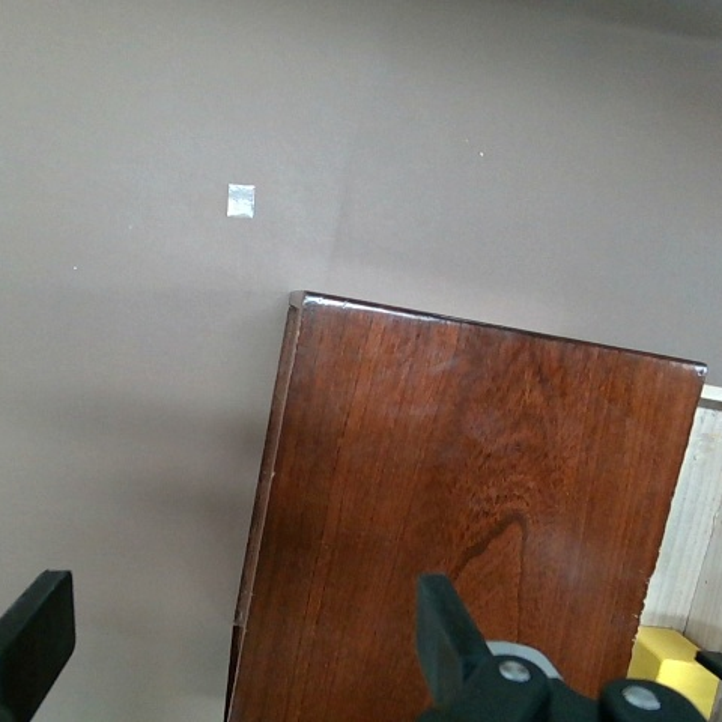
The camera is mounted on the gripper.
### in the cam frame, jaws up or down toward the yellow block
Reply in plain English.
Move down in the image.

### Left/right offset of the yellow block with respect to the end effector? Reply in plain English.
About 29.8 cm right.

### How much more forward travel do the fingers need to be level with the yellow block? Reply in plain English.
Still 25.9 cm.

